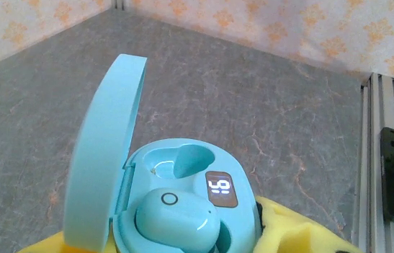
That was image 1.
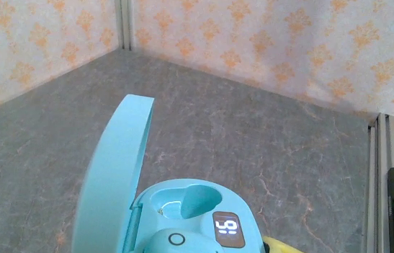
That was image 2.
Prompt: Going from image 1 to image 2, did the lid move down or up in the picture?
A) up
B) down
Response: B) down

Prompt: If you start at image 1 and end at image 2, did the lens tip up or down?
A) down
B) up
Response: B) up

